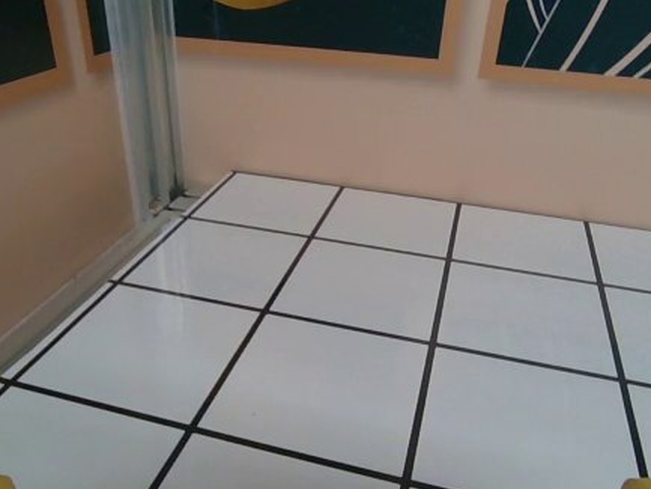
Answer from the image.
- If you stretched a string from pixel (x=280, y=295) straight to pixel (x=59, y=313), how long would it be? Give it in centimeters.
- approx. 13.6 cm
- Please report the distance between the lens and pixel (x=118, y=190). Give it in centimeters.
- approx. 50.7 cm
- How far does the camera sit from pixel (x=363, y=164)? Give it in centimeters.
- approx. 51.4 cm
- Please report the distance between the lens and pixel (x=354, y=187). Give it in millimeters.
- approx. 525 mm
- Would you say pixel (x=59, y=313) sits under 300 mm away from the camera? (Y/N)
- N
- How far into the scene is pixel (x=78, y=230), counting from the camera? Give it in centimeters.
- approx. 45.7 cm
